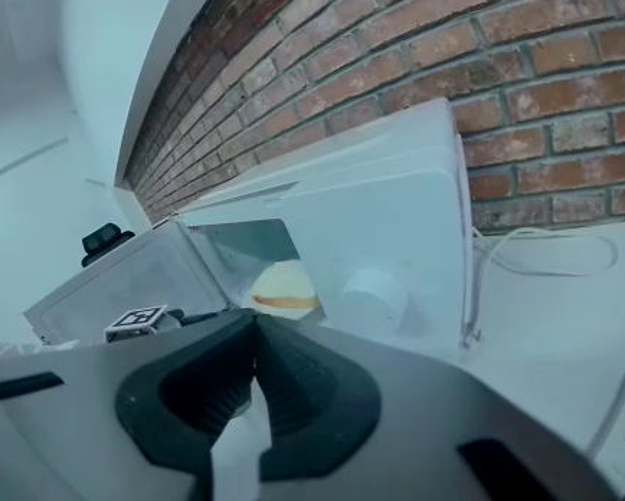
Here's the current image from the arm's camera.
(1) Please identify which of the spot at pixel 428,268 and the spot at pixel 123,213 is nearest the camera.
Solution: The spot at pixel 428,268 sits closer.
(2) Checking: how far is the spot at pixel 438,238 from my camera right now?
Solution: That's 94 mm.
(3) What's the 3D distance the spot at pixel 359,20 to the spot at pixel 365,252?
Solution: About 390 mm apart.
